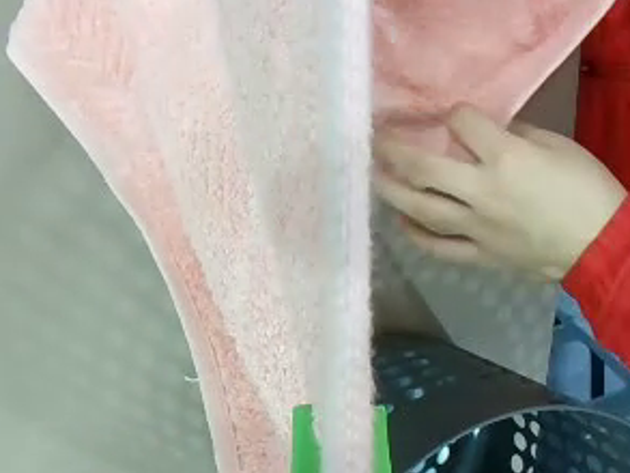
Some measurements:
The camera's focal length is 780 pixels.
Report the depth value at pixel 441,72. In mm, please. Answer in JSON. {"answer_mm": 495}
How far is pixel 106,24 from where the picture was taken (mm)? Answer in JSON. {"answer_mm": 403}
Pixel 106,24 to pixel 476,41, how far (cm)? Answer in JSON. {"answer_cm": 23.3}
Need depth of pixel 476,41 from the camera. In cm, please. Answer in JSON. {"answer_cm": 48.7}
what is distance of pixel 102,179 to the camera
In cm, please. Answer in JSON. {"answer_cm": 47.6}
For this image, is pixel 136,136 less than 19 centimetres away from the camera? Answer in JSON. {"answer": false}
